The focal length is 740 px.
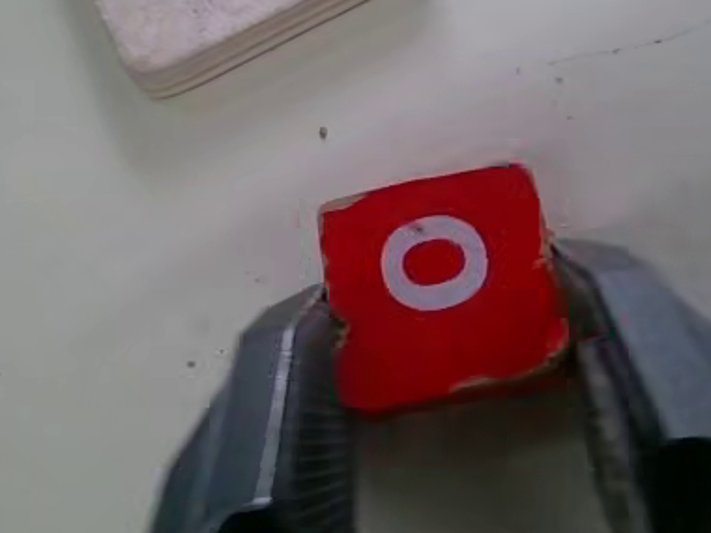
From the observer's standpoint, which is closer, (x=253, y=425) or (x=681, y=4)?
(x=253, y=425)

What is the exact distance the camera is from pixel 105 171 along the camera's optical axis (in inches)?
5.20

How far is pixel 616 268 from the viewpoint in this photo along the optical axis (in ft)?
0.274

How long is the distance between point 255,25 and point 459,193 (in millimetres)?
51

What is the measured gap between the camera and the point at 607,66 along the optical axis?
120 mm

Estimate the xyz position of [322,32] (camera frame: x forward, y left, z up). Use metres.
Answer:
(0.133, 0.006, 0.042)

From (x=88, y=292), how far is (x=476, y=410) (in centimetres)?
6.7

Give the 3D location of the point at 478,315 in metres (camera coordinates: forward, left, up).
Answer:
(0.093, -0.016, -0.006)

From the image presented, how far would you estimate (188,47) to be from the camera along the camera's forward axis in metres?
0.125

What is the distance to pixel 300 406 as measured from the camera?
74 mm

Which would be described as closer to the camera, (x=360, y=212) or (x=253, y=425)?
(x=253, y=425)

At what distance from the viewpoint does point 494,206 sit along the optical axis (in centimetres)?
9.8

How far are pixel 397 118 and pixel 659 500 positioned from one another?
79 mm

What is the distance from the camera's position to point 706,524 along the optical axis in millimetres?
63

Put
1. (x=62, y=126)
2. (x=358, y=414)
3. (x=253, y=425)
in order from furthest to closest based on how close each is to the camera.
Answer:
(x=62, y=126)
(x=358, y=414)
(x=253, y=425)

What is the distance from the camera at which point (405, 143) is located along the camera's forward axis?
123 mm

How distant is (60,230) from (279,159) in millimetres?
40

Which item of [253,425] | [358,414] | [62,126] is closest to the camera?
[253,425]

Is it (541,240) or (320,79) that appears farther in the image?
(320,79)

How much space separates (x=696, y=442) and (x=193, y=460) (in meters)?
0.045

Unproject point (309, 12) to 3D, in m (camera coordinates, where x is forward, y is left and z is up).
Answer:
(0.128, 0.008, 0.044)

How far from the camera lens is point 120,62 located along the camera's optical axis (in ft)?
0.454

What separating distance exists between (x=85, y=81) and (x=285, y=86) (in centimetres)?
3.9
